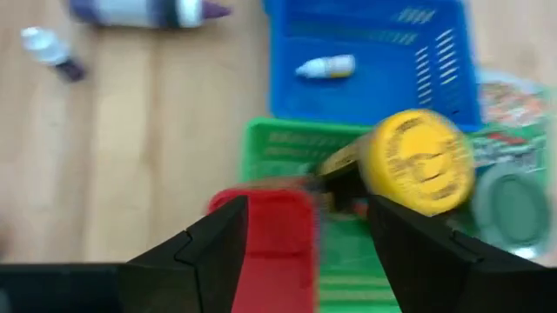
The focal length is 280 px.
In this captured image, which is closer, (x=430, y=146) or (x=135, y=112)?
(x=430, y=146)

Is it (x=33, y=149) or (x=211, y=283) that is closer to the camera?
(x=211, y=283)

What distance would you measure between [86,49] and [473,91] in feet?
0.99

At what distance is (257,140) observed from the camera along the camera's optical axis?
0.19m

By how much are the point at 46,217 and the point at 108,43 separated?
0.14 metres

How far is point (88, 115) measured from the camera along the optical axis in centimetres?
21.6

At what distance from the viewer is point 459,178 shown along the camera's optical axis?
12.4 cm

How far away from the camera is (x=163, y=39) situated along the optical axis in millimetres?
239

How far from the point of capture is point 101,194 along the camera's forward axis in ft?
0.67

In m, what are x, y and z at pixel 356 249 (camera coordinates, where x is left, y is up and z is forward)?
(-0.059, -0.071, 0.219)

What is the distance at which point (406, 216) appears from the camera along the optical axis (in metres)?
0.08

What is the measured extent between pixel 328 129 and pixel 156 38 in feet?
0.56

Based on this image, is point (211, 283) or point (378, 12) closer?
point (211, 283)

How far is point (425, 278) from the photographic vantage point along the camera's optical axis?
0.07m

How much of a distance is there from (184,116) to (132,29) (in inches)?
3.57

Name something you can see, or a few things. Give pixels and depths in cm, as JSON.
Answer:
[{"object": "small white bottle", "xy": [324, 66], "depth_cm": 23.9}, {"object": "yellow-lidded jar", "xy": [420, 163], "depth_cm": 12.3}]

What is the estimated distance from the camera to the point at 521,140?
0.21 metres

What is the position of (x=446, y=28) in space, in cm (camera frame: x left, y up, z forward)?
(-13.6, 10.6, 22.7)
